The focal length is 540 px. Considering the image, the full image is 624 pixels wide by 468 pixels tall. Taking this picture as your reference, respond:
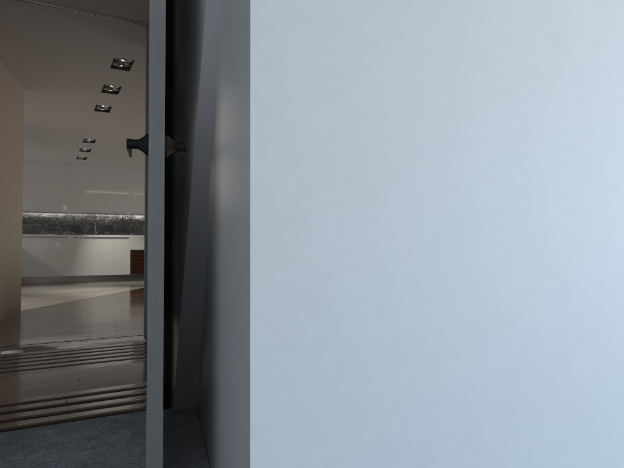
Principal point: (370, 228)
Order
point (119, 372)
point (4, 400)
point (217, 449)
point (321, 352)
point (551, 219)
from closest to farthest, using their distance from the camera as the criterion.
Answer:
1. point (321, 352)
2. point (551, 219)
3. point (217, 449)
4. point (4, 400)
5. point (119, 372)

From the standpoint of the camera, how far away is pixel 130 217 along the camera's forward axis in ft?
40.3

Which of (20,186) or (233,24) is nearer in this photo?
(233,24)

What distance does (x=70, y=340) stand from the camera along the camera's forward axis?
157 inches

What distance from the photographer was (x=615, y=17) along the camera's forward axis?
1.27 meters

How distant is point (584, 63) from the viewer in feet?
4.01

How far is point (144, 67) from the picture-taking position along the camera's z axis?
538 centimetres

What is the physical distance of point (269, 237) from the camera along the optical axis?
93 centimetres

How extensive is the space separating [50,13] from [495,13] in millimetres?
4223

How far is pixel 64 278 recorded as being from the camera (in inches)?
433

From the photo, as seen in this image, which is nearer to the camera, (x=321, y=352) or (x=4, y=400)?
(x=321, y=352)

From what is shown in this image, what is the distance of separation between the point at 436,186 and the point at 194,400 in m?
1.70

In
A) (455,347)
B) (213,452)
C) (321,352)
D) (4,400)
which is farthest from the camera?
(4,400)

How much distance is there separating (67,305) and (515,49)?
22.6ft

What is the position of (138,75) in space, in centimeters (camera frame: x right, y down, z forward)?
(-243, -160, 560)

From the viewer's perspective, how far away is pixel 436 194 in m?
1.06

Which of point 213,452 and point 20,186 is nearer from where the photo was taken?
point 213,452

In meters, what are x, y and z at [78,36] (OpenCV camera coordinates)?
(-2.49, -1.64, 4.57)

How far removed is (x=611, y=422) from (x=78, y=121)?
26.8 feet

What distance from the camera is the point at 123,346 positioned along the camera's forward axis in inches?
148

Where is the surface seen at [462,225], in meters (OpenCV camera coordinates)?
(0.19, -0.01, 1.08)

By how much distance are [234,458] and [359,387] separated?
13.0 inches

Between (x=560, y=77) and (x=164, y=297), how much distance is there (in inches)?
71.1
